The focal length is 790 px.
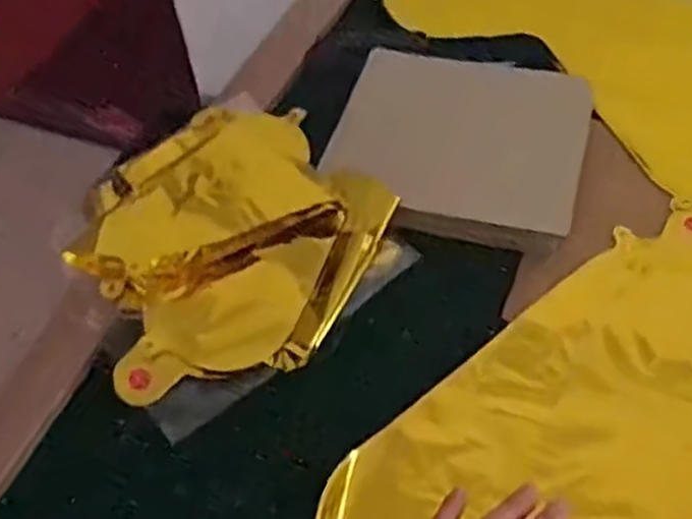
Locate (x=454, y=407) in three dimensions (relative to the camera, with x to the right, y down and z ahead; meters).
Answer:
(0.075, 0.103, 0.548)

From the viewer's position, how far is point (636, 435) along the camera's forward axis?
53.3 cm

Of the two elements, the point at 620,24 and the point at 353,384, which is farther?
the point at 620,24

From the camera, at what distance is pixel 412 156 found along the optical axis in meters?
0.67

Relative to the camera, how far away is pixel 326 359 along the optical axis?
23.37 inches

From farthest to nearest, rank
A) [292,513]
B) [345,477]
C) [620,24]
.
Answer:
1. [620,24]
2. [292,513]
3. [345,477]

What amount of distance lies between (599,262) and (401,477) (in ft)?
0.76

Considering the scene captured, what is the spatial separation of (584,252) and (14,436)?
440 mm

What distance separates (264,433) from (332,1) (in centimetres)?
45.8

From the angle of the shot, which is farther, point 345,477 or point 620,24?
point 620,24

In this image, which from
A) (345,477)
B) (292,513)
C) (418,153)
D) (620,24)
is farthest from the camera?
(620,24)

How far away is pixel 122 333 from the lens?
0.59 metres

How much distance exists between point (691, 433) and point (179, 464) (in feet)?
1.16

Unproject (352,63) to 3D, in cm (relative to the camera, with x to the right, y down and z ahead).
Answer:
(0.6, -18.8, 75.9)

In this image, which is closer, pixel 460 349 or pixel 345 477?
pixel 345 477

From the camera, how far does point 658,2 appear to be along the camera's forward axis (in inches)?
30.85

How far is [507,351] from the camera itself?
57.0cm

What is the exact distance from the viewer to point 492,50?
77.0 centimetres

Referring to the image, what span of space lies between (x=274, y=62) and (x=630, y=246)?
0.38 m

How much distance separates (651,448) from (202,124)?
43.2cm

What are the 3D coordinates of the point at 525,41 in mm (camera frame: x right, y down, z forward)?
(177, -215, 773)

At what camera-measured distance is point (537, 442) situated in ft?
1.76

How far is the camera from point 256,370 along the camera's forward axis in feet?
1.88
